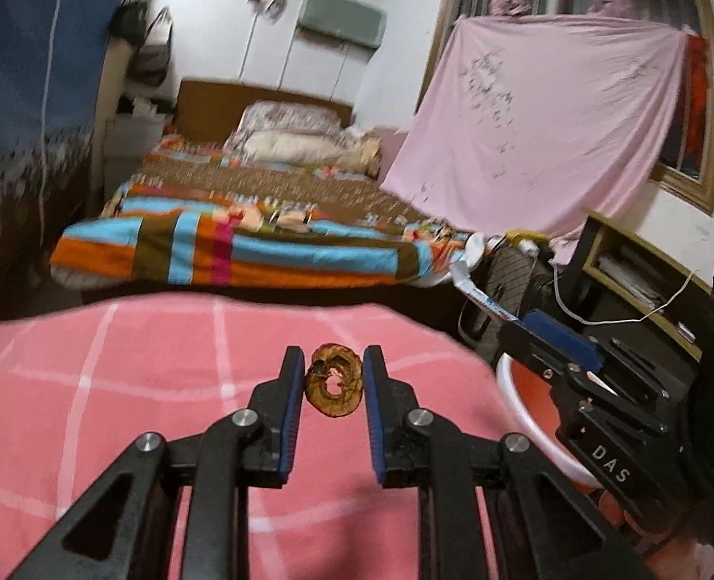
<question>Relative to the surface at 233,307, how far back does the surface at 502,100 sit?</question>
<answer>0.937 m</answer>
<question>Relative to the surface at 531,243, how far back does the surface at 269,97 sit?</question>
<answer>1.171 m</answer>
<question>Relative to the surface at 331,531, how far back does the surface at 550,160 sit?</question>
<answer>0.916 m</answer>
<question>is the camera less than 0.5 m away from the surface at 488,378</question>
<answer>yep</answer>
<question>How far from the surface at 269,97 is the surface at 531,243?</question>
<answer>2.124 m</answer>
